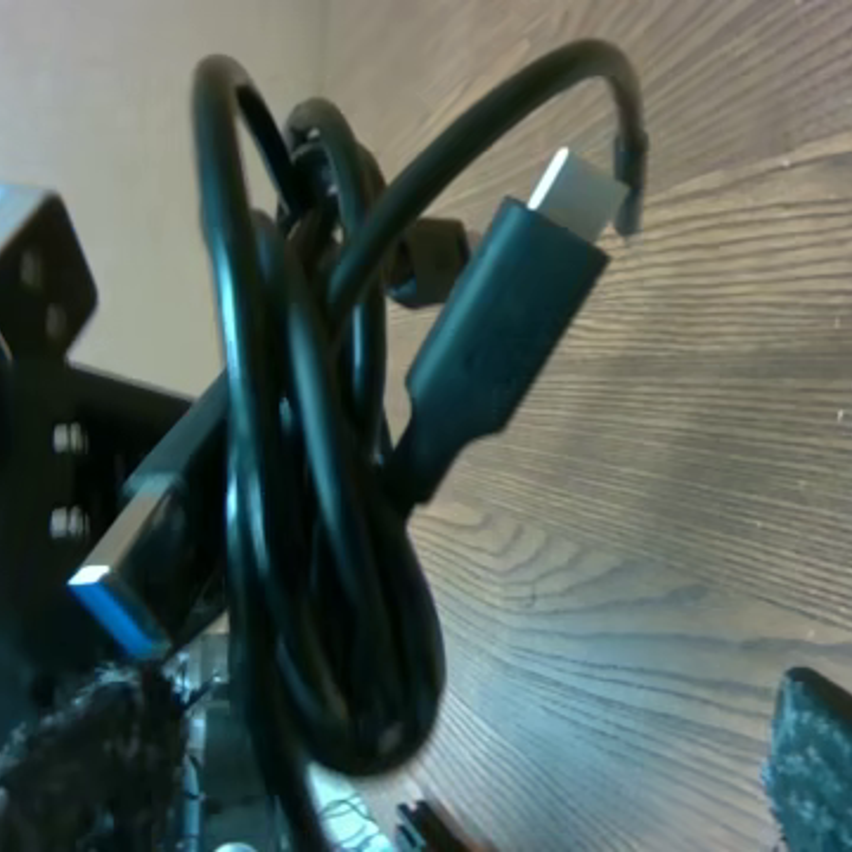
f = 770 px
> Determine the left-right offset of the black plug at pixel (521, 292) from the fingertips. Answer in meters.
Right: 0.003 metres
